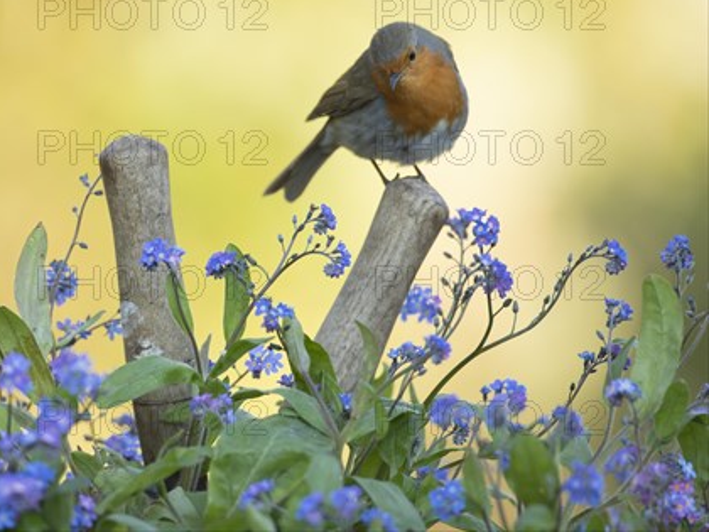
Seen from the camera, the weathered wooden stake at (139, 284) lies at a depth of 99.3 cm.
